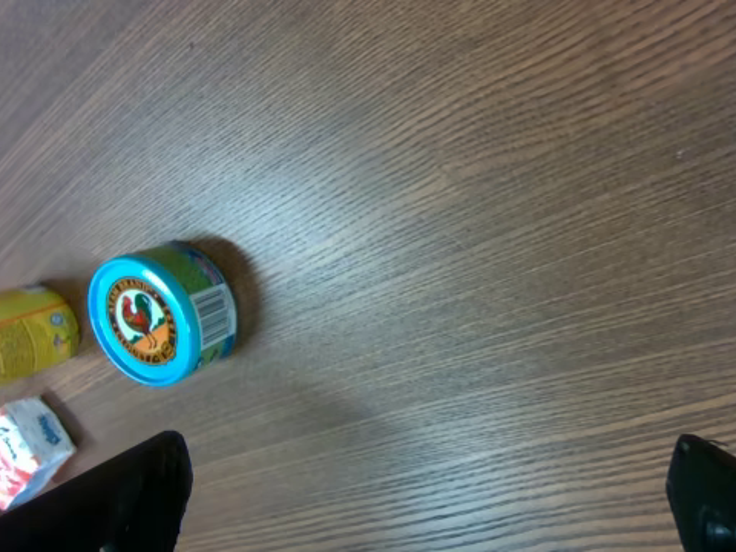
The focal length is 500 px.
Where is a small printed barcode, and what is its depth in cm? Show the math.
Position in the image: (213, 299)
Edges: (210, 288), (220, 341)
Apparent size = √((220 - 210)² + (341 - 288)²) = 54 px
Real size ≈ 2.8 cm
Depth = focal length · real size / apparent size = 500 · 2.8 / 54 = 25.9 cm
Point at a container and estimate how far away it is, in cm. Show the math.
Position in the image: (160, 299)
Edges: (142, 252), (184, 376)
Apparent size = √((184 - 142)² + (376 - 252)²) = 131 px
Real size ≈ 6.6 cm
Depth = focal length · real size / apparent size = 500 · 6.6 / 131 = 25.2 cm
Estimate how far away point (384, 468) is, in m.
0.27
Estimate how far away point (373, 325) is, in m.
0.25
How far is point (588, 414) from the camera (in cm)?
22.0
